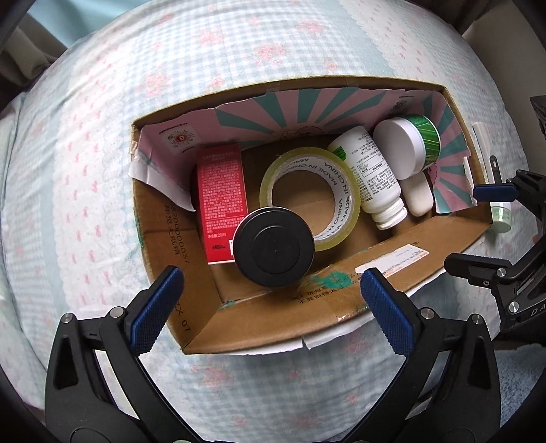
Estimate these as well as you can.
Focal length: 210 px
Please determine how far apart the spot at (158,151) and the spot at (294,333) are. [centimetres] 17.0 centimetres
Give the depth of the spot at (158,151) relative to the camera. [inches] 5.9 inches
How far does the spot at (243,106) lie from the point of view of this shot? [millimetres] 146 millimetres
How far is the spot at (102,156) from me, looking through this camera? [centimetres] 21.6 centimetres
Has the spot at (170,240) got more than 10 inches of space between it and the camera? No
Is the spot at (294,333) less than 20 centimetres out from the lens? Yes
